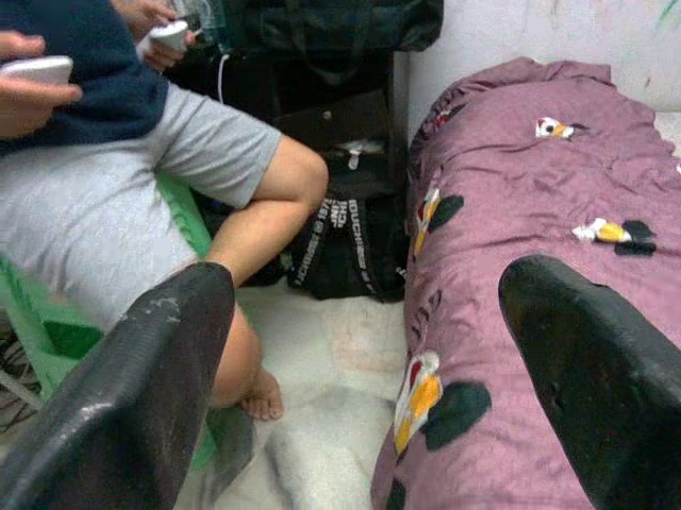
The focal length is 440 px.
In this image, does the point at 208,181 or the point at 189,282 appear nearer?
the point at 189,282

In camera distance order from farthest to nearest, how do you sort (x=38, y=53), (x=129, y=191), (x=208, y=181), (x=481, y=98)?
(x=481, y=98) > (x=208, y=181) > (x=129, y=191) > (x=38, y=53)

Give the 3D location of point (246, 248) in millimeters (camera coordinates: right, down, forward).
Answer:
(-176, -12, 802)

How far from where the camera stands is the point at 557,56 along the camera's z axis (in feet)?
4.124

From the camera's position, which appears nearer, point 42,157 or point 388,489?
point 42,157

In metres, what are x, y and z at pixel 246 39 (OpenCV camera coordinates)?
(-0.232, -0.525, 1.055)

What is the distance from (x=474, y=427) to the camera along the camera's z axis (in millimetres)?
457

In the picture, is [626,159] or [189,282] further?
[626,159]

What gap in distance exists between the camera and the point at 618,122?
3.516ft

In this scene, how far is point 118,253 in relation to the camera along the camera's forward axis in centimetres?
51.0

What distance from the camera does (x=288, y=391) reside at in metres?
1.026

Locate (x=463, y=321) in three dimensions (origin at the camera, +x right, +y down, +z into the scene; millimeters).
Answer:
(167, 92, 591)

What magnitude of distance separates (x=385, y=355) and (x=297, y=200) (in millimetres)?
468

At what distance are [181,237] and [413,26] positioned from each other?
28.44 inches

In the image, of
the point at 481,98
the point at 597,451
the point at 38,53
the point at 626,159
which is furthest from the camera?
the point at 481,98

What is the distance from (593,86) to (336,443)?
3.727 ft

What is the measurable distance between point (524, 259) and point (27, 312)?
91.4 cm

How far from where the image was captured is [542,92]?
1173 millimetres

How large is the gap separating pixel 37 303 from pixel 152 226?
39.7 centimetres

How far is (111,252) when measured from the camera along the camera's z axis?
50.9cm

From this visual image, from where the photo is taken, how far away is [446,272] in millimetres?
700

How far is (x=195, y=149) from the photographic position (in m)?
0.743

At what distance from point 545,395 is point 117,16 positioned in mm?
702
